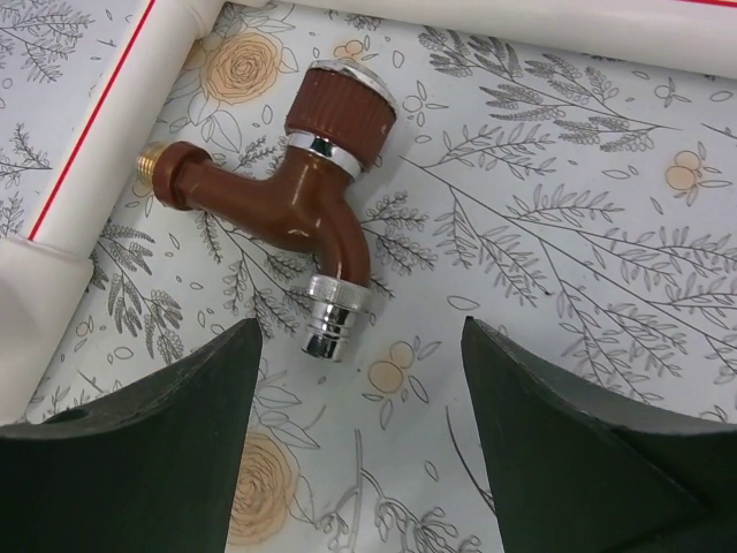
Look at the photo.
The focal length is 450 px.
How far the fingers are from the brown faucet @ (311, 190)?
approximately 2.1 inches

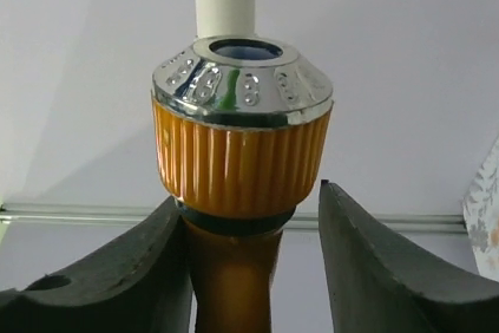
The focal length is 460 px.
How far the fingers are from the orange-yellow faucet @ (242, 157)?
approximately 2.5 inches

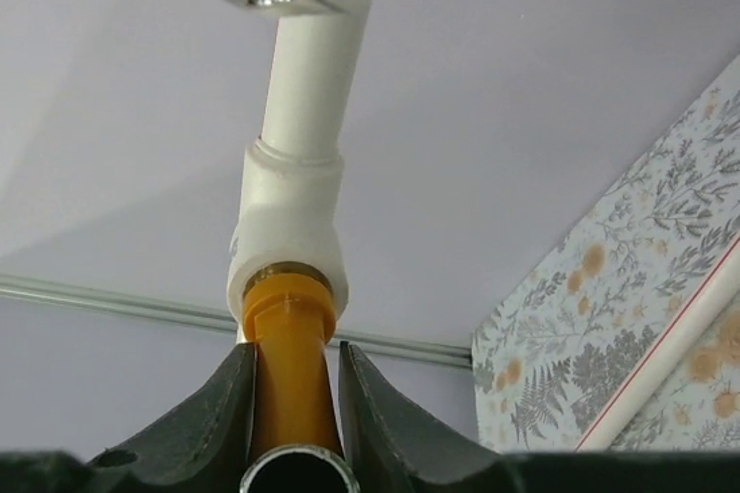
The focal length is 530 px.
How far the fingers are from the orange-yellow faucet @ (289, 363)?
approximately 0.9 inches

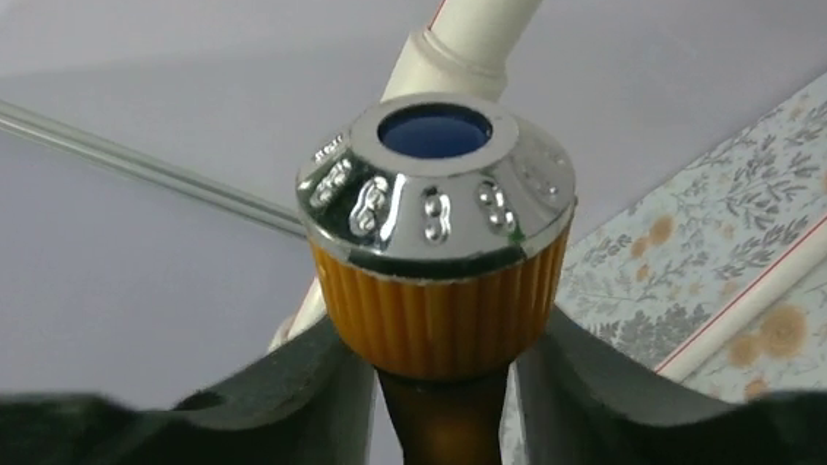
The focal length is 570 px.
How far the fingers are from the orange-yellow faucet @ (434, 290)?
approximately 2.8 inches

